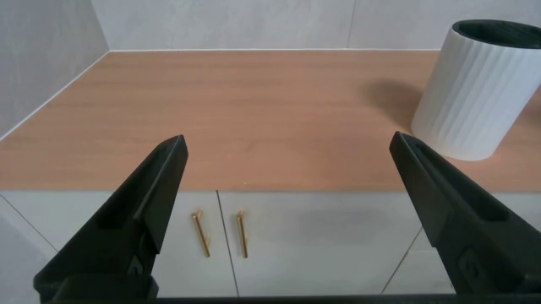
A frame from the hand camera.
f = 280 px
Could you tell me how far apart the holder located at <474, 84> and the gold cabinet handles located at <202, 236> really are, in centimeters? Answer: 52.7
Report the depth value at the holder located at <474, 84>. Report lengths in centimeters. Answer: 42.0
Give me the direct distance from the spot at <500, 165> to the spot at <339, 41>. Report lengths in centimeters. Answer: 59.1
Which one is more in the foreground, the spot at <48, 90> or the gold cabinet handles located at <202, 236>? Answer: gold cabinet handles located at <202, 236>
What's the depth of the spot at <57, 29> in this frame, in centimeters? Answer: 68.4
